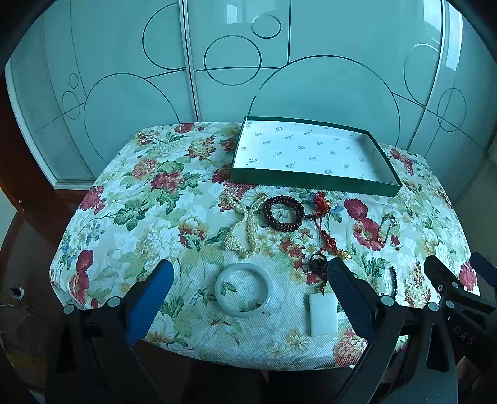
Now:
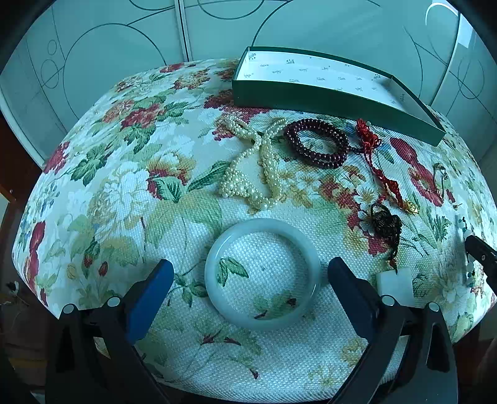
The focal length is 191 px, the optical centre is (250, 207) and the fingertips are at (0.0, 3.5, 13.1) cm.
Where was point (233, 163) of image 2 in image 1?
[231, 230]
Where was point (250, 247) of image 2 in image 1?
[238, 277]
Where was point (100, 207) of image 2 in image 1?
[146, 248]
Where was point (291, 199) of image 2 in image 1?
[262, 251]
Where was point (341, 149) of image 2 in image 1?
[298, 218]
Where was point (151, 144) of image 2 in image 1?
[178, 208]
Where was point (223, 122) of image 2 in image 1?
[225, 197]
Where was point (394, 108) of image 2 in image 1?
[351, 177]
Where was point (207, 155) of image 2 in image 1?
[215, 222]
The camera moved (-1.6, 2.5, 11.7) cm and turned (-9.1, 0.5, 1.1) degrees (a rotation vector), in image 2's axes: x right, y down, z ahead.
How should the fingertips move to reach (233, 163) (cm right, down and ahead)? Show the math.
Same point in image 1: (231, 230)
Lens distortion: small
Without the rotation = (231, 230) rotated by (9.1, -0.5, -1.1) degrees = (230, 200)
Disparity in y = 200 − 163 = 37 px
Pixels from centre = 200 − 207 = -7 px
Depth = (focal length × move down − pixels from centre × move ahead) / disparity = (191 × 2.5 − (-7) × 11.7) / 37 = (477.5 − (-81.9)) / 37 = 559.4 / 37 = 15.1 cm
Right of the camera = (x − centre x) × depth / focal length = (233 − 250) × 15.1 / 191 = -1.3 cm
Down from the camera = (y − centre y) × depth / focal length = (163 − 207) × 15.1 / 191 = -3.5 cm
Offset = (right, down, depth) − fingertips = (-1.3, -3.5, 15.1) − (0.0, 3.5, 13.1) = (-1.3, -7.0, 2.0) cm
Would the fingertips close on that exact spot? no
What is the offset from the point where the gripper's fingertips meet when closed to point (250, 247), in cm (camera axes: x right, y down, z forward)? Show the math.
Same point in image 1: (238, 277)
Lens distortion: too large to triangulate
Depth ≈ 12.1 cm
Right of the camera = (x − centre x) × depth / focal length = (250 − 250) × 12.1 / 191 = 0.0 cm
Down from the camera = (y − centre y) × depth / focal length = (247 − 207) × 12.1 / 191 = 2.5 cm
Offset = (right, down, depth) − fingertips = (0.0, 2.5, 12.1) − (0.0, 3.5, 13.1) = (0.0, -1.0, -1.0) cm
Would the fingertips close on that exact spot? maybe
